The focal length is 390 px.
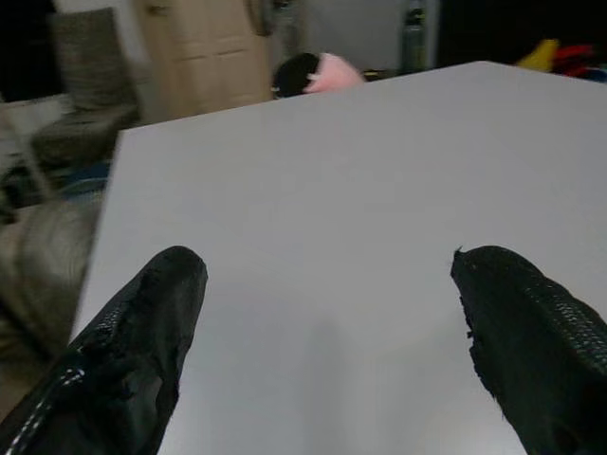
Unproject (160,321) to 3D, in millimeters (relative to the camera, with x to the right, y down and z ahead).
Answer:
(-26, 18, 73)

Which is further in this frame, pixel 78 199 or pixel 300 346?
pixel 78 199

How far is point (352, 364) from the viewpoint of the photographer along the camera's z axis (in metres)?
0.19

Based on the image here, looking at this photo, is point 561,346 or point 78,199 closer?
point 561,346

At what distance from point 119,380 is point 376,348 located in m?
0.15

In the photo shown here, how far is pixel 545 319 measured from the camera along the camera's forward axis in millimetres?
67

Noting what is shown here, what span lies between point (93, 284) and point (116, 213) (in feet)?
0.37

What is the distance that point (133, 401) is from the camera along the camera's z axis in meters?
0.06

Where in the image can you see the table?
(322, 189)

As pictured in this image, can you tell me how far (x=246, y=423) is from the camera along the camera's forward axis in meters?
0.17

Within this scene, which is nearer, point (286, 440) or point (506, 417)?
point (506, 417)

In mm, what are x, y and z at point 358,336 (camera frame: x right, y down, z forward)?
(30, 57, 201)

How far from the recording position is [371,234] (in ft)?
0.93

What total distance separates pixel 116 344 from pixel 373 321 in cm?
16.5

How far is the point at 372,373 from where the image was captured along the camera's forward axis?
18.0 cm

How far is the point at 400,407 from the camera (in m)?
0.16

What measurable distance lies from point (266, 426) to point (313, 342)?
0.159ft

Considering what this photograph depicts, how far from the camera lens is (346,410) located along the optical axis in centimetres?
16.7
